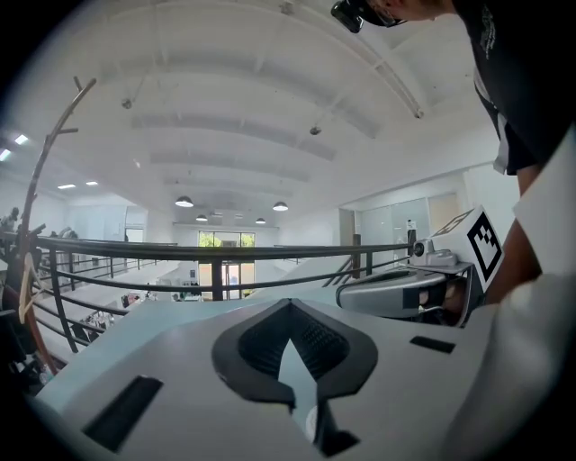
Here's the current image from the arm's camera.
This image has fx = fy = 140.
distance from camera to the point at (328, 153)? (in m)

3.643

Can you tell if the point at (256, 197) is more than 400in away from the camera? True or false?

False

